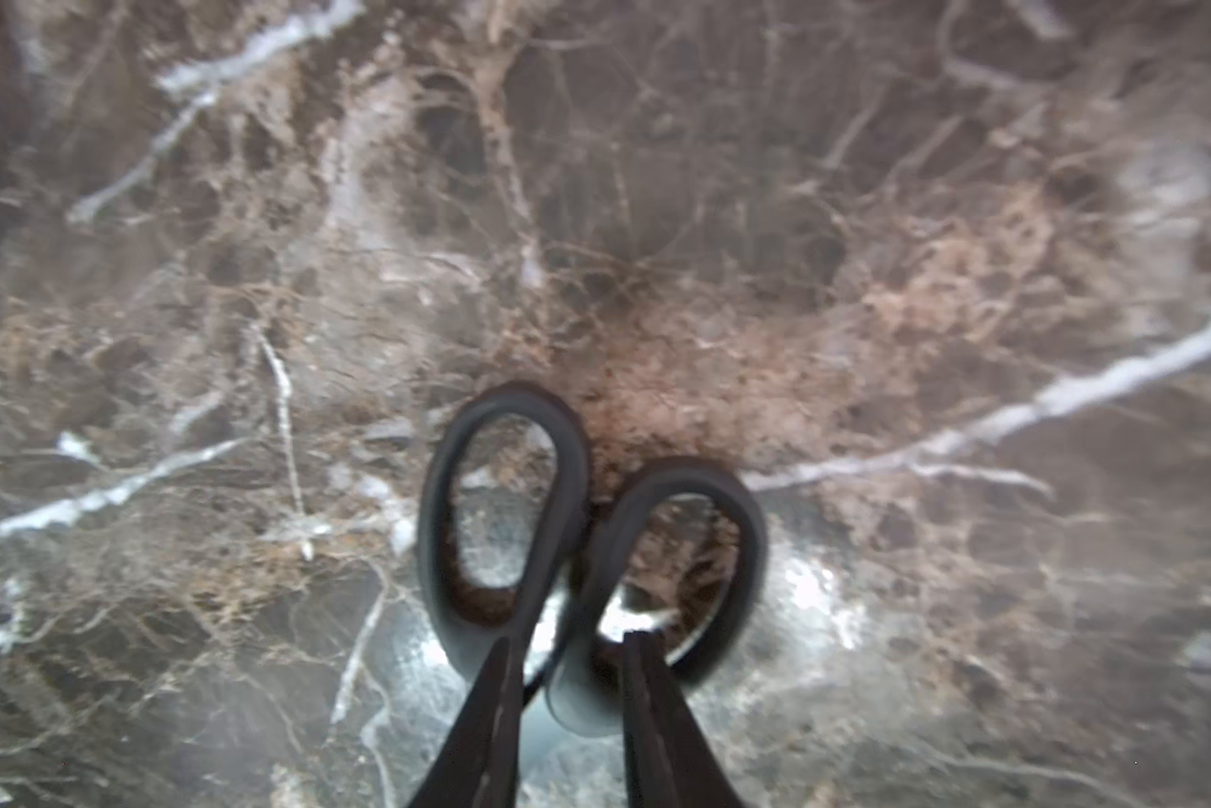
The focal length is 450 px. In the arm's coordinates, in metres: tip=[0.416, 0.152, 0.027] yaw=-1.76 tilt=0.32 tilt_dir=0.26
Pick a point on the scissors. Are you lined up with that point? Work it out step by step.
Scissors: pixel (583, 695)
Where the gripper would land: (569, 641)
Error right in the image ≈ 0.003 m
Error up in the image ≈ -0.013 m
Image right, in the arm's axes = (cos(yaw), sin(yaw)) = (cos(-1.76), sin(-1.76)) = (-0.188, -0.982)
Image up, in the arm's axes = (-sin(yaw), cos(yaw)) = (0.982, -0.188)
Move = error right * image right + error up * image up = 0.003 * (-0.188, -0.982) + (-0.013) * (0.982, -0.188) = (-0.013, -0.001) m
New position = tip + move = (0.416, 0.152) + (-0.013, -0.001) = (0.403, 0.151) m
Length of the move = sqrt((-0.013)^2 + (-0.001)^2) = 0.013 m
Lined up (within 0.02 m)? 0.013 < 0.02, so yes
